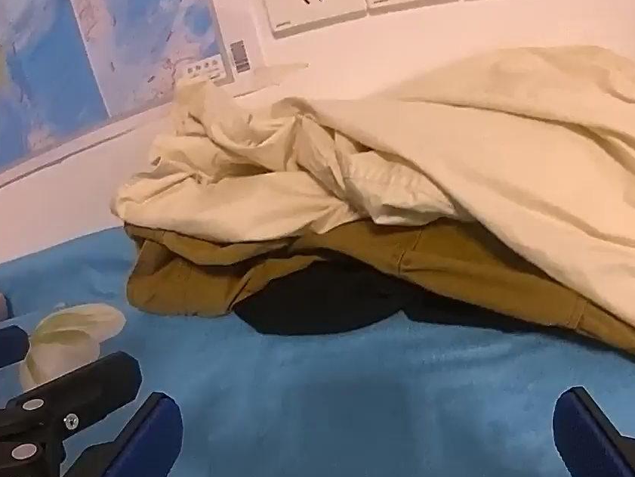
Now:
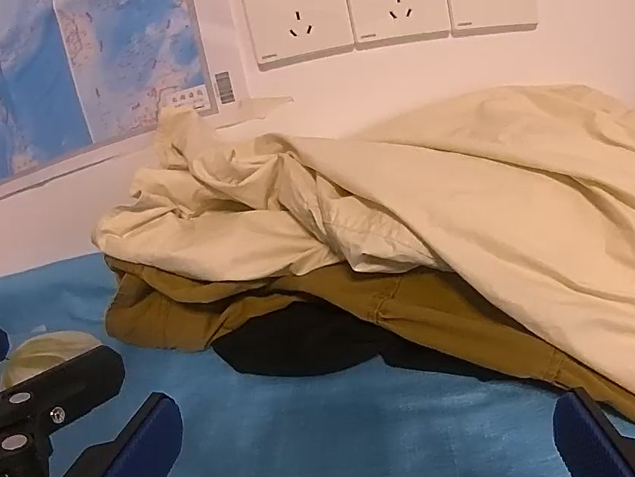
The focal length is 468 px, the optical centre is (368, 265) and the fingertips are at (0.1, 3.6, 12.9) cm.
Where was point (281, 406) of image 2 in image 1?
[302, 369]
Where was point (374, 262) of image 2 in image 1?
[395, 214]
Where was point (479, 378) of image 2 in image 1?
[503, 329]
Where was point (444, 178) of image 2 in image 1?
[462, 130]
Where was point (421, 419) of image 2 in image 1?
[445, 374]
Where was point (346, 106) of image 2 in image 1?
[361, 70]
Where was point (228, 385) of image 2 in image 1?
[248, 351]
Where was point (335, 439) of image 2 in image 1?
[359, 397]
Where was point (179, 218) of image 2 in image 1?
[198, 183]
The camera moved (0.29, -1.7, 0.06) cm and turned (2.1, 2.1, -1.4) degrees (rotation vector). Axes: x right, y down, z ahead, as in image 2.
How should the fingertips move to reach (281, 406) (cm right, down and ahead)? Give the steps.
Match in image 1: (302, 369)
Lens distortion: too large to triangulate
Depth by eye ≈ 29.8 cm
Right of the camera ≈ -5.8 cm
Down from the camera ≈ 9.4 cm
Offset = (right, down, depth) - fingertips = (-5.8, 9.4, 29.8) - (0.1, 3.6, 12.9) = (-5.9, 5.8, 16.9) cm
Between the fingers? no
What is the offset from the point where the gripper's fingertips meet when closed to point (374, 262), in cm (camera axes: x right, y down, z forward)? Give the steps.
Match in image 1: (395, 214)
Lens distortion: small
Without the rotation = (395, 214) rotated by (-2.1, -2.1, 1.4) degrees = (379, 232)
Shift in y = 232 - 262 = -30 px
Pixels from centre = 232 - 265 = -33 px
Depth = (focal length * move down - pixels from centre * move ahead) / shift = (468 * (-1.7) - (-33) * 0.06) / (-30) = (-795.6 - (-1.98)) / (-30) = -793.62 / (-30) = 26.5 cm
Right of the camera = (x - centre x) * depth / focal length = (374 - 368) * 26.5 / 468 = 0.3 cm
Down from the camera = (y - centre y) * depth / focal length = (262 - 265) * 26.5 / 468 = -0.2 cm
Offset = (right, down, depth) - fingertips = (0.3, -0.2, 26.5) - (0.1, 3.6, 12.9) = (0.2, -3.8, 13.6) cm
Between the fingers? no
